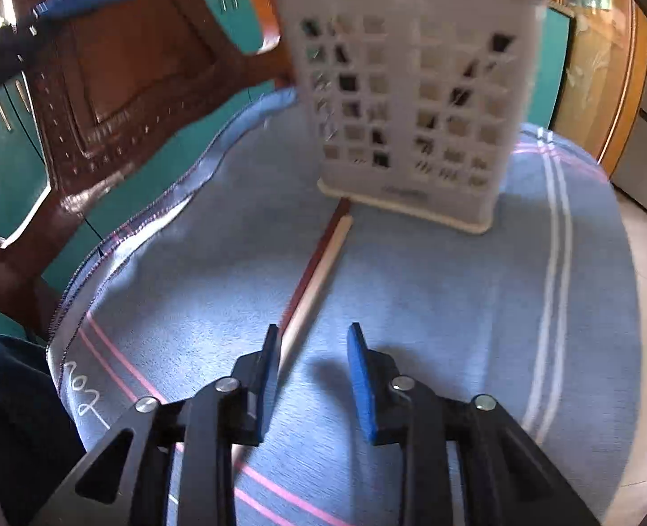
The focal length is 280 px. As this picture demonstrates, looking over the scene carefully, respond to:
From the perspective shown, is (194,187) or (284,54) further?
(284,54)

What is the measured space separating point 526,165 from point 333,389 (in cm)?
25.6

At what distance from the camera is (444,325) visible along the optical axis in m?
0.140

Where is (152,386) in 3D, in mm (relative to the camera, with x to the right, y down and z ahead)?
(-104, 75, 132)

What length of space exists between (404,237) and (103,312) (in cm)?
23.3

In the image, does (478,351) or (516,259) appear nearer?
(478,351)

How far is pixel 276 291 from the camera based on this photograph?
0.540ft

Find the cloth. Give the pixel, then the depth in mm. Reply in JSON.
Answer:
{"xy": [432, 285], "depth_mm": 155}

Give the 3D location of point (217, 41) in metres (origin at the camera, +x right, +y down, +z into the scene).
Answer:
(-0.104, -0.220, 0.193)

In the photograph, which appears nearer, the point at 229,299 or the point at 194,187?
the point at 229,299

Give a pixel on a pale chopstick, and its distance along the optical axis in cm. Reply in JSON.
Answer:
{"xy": [315, 290], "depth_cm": 16.2}

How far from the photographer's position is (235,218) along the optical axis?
0.205 metres

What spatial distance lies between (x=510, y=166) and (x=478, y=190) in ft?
0.371

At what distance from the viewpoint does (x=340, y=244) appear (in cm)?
18.0

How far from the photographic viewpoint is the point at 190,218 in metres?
0.211

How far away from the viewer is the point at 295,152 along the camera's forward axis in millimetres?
246

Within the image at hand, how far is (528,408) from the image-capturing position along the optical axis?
3.95 inches

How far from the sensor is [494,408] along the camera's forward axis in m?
0.062
